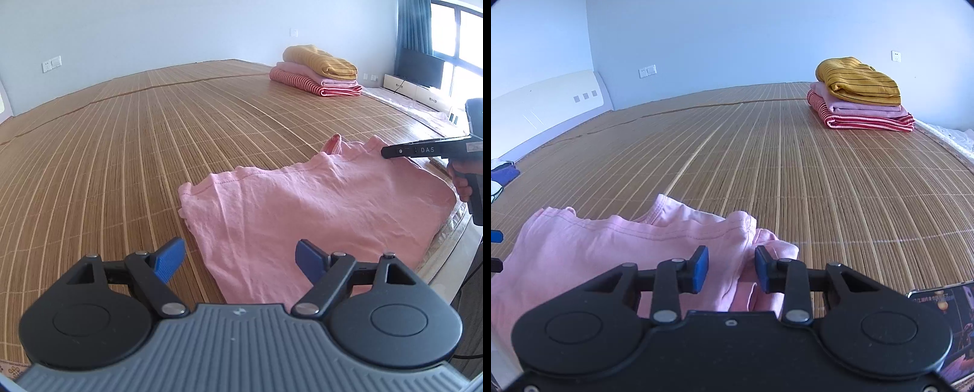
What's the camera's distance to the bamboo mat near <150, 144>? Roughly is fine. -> From the lens, the bamboo mat near <150, 144> is about 35 centimeters away.
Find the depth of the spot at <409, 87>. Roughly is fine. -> The spot at <409, 87> is at a depth of 225 centimeters.
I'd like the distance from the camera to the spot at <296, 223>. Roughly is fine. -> The z-distance from the camera to the spot at <296, 223> is 20 centimeters.
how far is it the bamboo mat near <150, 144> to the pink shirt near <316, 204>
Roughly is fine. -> The segment joining the bamboo mat near <150, 144> and the pink shirt near <316, 204> has a length of 27 centimeters.
